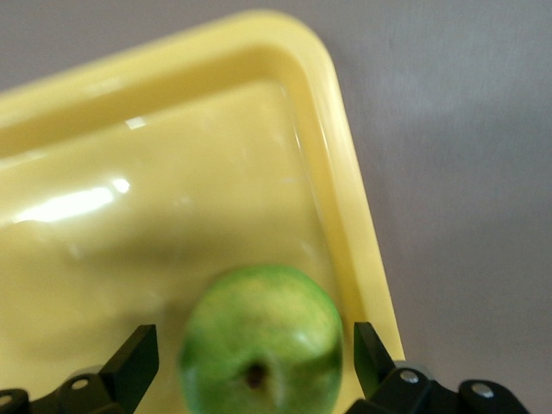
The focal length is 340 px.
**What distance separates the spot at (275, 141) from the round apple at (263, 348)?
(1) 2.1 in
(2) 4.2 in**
(2)

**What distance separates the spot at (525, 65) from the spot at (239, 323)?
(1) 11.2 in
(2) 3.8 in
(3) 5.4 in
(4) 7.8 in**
(4)

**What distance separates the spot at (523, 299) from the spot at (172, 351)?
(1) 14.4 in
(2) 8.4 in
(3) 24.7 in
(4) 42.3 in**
(2)

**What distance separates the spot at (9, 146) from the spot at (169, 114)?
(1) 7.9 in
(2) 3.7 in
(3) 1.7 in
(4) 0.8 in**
(2)

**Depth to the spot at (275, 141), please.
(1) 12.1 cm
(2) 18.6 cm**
(2)

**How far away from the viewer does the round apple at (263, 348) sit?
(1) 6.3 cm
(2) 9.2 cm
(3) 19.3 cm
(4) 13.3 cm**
(4)

